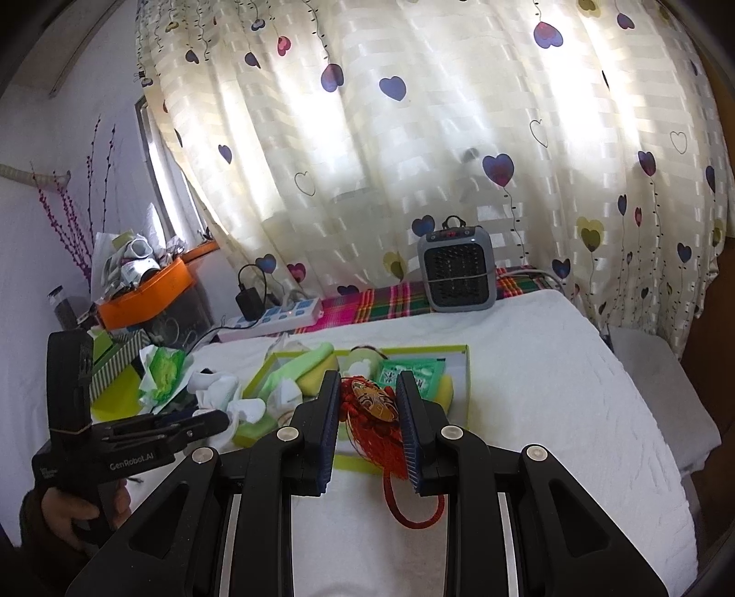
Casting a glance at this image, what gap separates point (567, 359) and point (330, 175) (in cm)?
50.9

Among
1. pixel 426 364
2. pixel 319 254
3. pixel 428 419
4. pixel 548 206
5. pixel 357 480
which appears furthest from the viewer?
pixel 319 254

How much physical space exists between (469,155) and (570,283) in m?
0.33

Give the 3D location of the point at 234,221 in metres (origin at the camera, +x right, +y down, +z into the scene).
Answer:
(-0.272, -0.181, 0.526)

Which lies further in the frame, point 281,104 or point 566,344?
point 281,104

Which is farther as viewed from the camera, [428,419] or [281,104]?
[281,104]

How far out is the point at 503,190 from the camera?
45.8cm

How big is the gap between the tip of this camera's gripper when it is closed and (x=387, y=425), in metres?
0.03

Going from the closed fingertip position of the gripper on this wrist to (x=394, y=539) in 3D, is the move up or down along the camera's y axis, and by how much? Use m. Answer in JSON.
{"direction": "down", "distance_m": 0.149}

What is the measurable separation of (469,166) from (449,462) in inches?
20.38

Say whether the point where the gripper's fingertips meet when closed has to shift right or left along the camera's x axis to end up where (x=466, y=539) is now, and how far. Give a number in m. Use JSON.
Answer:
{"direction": "right", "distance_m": 0.019}

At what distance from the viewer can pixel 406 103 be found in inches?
15.61

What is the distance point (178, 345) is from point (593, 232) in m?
1.00

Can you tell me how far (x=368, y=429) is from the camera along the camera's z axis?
0.356 feet

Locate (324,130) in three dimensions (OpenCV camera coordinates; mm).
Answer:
(-81, -344, 467)

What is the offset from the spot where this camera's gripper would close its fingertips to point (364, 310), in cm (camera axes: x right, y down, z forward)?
(-0.3, -3.2, 42.4)

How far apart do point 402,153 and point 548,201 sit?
0.907 ft

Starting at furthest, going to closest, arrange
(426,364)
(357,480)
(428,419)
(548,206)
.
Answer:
(548,206), (426,364), (357,480), (428,419)

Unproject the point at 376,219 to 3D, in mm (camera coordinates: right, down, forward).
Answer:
(21, -173, 537)

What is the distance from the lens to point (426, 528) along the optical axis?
171mm

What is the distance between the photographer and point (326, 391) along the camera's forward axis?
100mm

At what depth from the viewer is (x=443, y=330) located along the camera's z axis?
407mm

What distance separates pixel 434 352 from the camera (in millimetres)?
319

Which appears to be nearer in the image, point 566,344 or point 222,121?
point 566,344

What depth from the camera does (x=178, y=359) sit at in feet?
1.58

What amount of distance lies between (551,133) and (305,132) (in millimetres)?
469

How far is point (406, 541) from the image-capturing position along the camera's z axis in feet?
0.54
